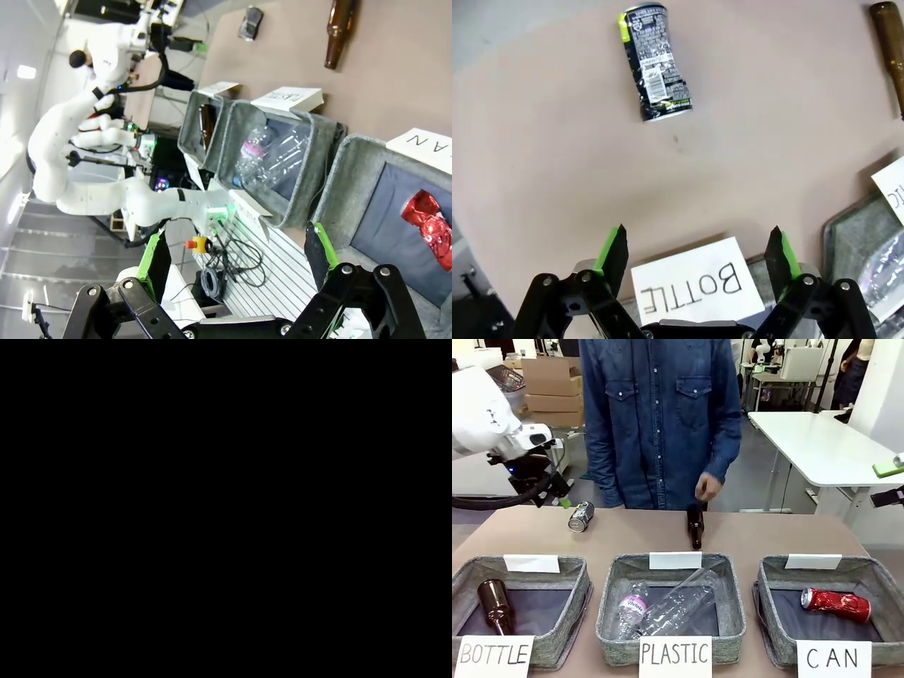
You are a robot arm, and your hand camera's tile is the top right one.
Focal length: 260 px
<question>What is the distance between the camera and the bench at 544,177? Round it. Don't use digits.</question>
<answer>twenty-seven centimetres</answer>
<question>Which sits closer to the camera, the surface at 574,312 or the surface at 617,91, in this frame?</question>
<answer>the surface at 574,312</answer>
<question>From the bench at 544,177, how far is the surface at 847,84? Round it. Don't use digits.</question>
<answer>forty-one centimetres</answer>
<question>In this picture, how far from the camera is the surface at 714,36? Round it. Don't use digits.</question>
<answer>twenty-six centimetres</answer>
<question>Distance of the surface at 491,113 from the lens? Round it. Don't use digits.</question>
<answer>twenty-four centimetres</answer>
